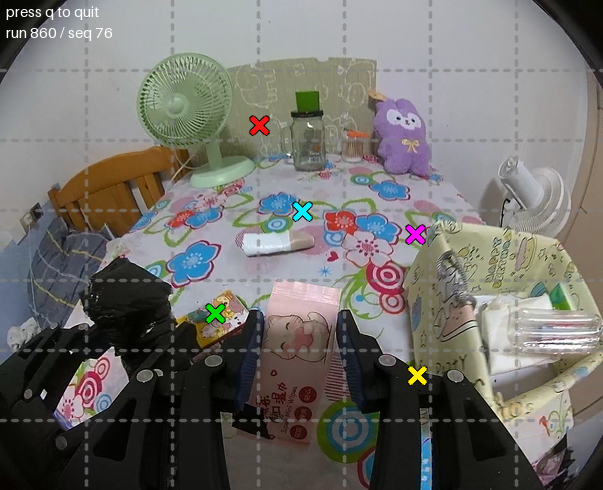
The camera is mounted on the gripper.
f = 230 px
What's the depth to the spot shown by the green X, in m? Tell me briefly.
Estimated at 0.209 meters.

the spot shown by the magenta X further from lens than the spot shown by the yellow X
yes

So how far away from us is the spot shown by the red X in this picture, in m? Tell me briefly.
I'd estimate 0.567 meters.

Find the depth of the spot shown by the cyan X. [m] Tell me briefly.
I'd estimate 0.376 meters.

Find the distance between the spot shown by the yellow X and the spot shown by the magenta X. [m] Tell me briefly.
Around 0.286 meters.

